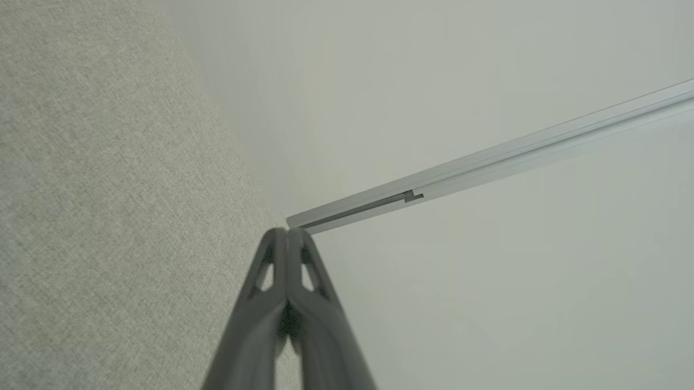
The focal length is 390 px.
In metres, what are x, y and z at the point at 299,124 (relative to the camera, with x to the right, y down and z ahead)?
(-0.085, -0.125, 0.688)

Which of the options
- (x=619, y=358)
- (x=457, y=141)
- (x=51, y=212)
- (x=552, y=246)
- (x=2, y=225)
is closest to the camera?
(x=2, y=225)

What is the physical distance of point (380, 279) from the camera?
2.769 ft

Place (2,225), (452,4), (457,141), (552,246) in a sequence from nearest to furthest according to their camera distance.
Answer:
(2,225)
(452,4)
(457,141)
(552,246)

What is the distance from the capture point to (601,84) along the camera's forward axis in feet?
2.154

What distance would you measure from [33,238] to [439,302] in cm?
81.4

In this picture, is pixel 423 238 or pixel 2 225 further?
pixel 423 238

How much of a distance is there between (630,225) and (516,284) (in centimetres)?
22.4

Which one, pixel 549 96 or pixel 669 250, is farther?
pixel 669 250

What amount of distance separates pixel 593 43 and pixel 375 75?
12.75 inches

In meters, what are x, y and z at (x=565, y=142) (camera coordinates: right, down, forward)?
(0.363, -0.087, 0.701)

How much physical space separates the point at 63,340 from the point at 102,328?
1.9 cm

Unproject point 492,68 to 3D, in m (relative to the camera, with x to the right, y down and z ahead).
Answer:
(0.225, -0.197, 0.648)

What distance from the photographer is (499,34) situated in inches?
24.61

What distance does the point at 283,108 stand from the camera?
67.8 cm

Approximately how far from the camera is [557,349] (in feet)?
2.932

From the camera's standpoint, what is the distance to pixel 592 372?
35.98 inches

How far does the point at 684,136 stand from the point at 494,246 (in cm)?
34.5

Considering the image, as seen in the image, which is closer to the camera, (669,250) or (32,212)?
(32,212)

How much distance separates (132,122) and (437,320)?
798mm

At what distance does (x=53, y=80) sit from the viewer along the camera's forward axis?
18.6cm

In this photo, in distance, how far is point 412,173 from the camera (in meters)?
0.727

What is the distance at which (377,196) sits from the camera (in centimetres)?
75.3
